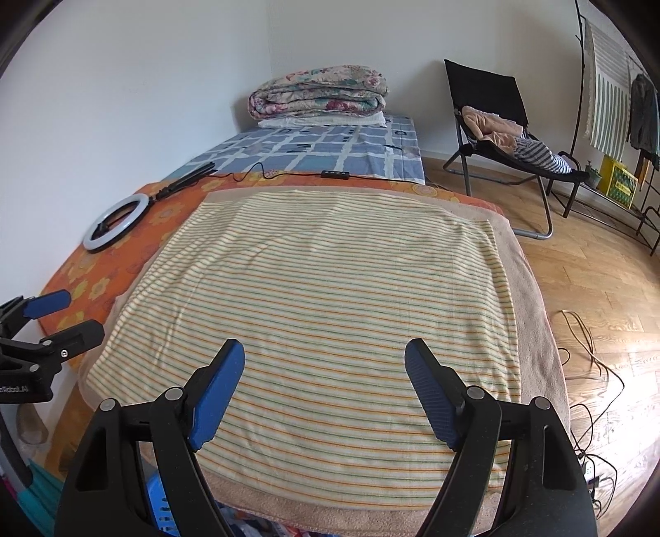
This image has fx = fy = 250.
Which is farther from the spot the photo was taken from, pixel <297, 85> or pixel <324, 456>? Answer in a sentence.
=> Between pixel <297, 85> and pixel <324, 456>, the greater distance from the camera belongs to pixel <297, 85>.
Estimate the camera's range to pixel <307, 181>. Roughly is fine. Tell me briefly.
=> The scene depth at pixel <307, 181> is 57 cm.
Distance from camera: which is greater, pixel <420, 406> or pixel <416, 119>? Answer in a sentence.
=> Of pixel <420, 406> and pixel <416, 119>, the one sitting further away is pixel <416, 119>.
Of the two, pixel <355, 102> and pixel <338, 382>, which one is farther back? Answer in a sentence.
=> Given pixel <355, 102> and pixel <338, 382>, the farther one from the lens is pixel <355, 102>.
What is the Euclidean distance between pixel <297, 85> and pixel <420, 406>? Roughly is fine. Answer in a sentence.
=> The vector from pixel <297, 85> to pixel <420, 406> has a length of 135 cm.
Not the pixel distance, the real one: how far is pixel <324, 456> from pixel <355, 102>? Roughly is fine. Answer in a sentence.
=> Measured point to point, pixel <324, 456> and pixel <355, 102> are 134 cm apart.
Q: distance between pixel <416, 119> and pixel <307, 181>? Roughly is fine. Tell me briefly.
=> The estimated distance from pixel <307, 181> to pixel <416, 119> is 133 cm.
